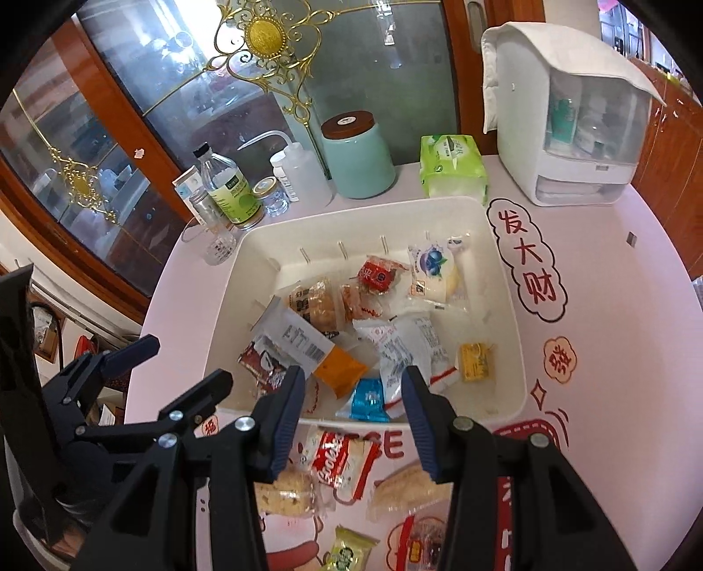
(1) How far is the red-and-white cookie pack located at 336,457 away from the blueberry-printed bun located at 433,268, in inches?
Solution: That's roughly 9.4in.
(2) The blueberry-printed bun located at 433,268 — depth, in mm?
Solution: It's roughly 301mm from the lens.
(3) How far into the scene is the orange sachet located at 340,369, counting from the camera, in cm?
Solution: 27.9cm, roughly.
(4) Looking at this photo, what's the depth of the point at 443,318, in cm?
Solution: It's roughly 30.8cm from the lens.
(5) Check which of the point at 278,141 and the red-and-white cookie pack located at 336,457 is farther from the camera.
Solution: The point at 278,141 is more distant.
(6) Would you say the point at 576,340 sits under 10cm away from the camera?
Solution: no
